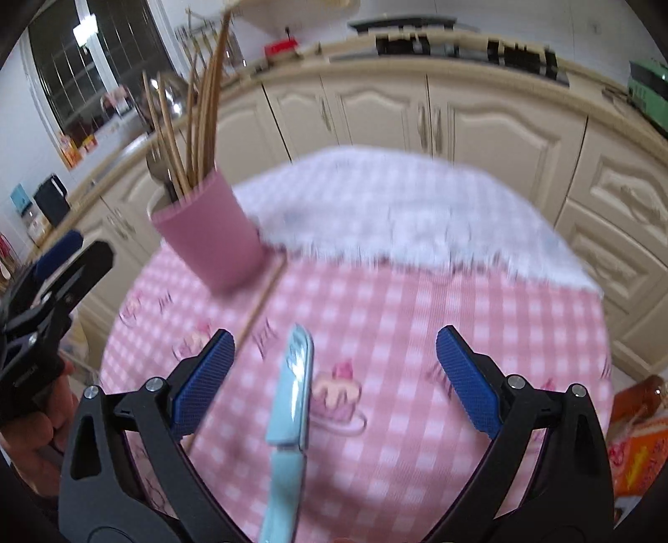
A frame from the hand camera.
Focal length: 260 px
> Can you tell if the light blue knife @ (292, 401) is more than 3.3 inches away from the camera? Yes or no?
yes
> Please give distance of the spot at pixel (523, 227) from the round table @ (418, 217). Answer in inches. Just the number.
4.5
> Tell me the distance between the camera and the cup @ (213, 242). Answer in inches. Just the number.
8.2
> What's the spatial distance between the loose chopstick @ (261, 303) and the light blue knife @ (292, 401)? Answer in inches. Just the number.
3.9
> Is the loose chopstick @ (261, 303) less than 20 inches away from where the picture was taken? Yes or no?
yes
